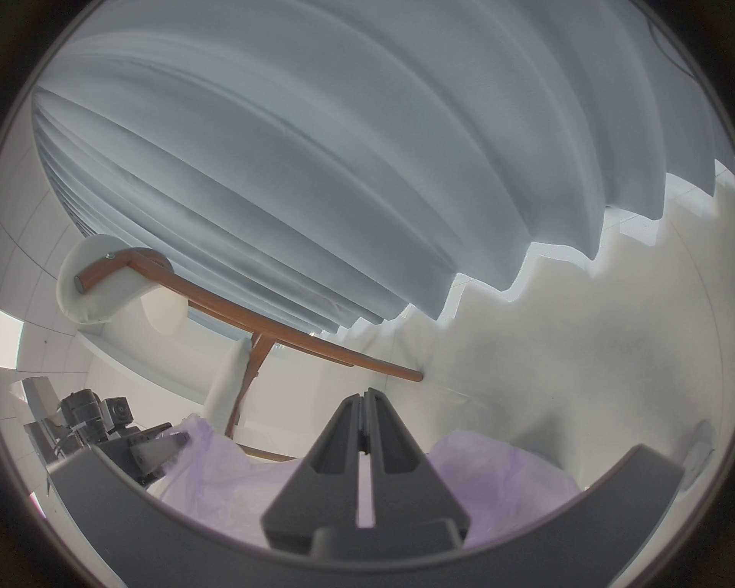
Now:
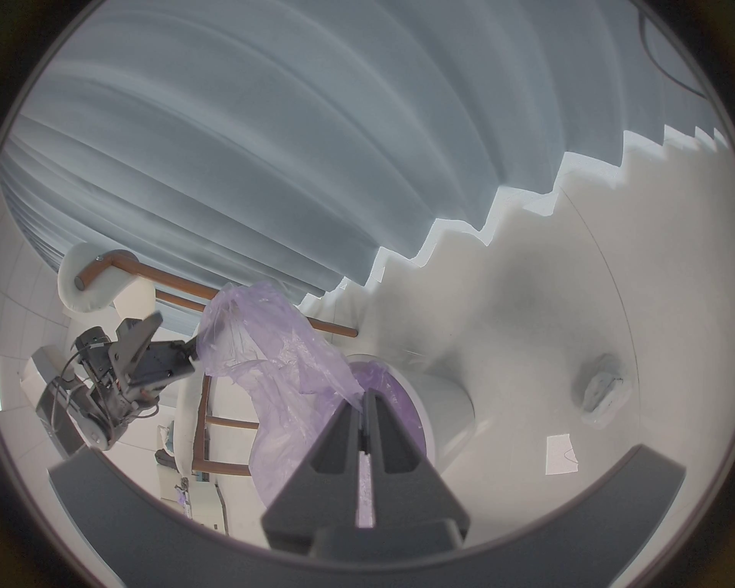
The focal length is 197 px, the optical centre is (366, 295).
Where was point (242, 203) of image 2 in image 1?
[298, 204]
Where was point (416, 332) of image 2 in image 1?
[504, 388]
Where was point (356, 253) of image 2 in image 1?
[430, 278]
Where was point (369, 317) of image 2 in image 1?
[439, 359]
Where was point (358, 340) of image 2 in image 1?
[422, 387]
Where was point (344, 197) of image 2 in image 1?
[437, 203]
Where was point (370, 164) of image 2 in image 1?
[469, 164]
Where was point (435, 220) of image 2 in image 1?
[531, 244]
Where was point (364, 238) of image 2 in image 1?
[440, 260]
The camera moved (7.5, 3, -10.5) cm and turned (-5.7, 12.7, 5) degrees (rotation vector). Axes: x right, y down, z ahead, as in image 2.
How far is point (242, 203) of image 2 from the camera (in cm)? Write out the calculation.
Match in image 1: (298, 204)
Lens distortion: too large to triangulate
Estimated depth ≈ 37.8 cm
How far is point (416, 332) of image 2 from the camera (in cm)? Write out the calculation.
Match in image 1: (504, 388)
Lens distortion: too large to triangulate
Estimated depth ≈ 47.8 cm
